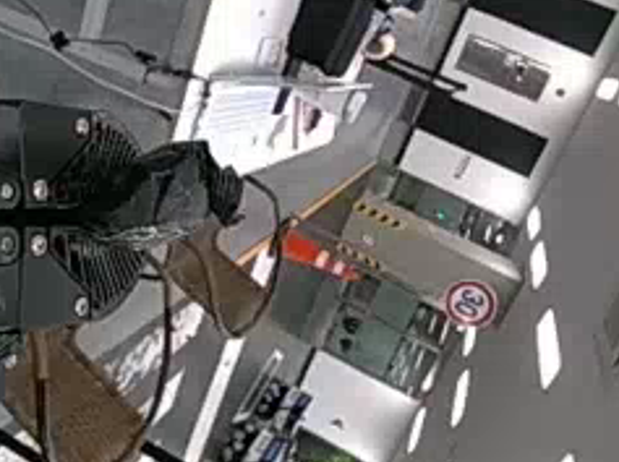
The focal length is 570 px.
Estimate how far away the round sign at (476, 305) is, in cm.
480.1
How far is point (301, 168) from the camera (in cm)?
519.2
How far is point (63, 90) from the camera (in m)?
1.748
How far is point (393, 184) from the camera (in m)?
10.641
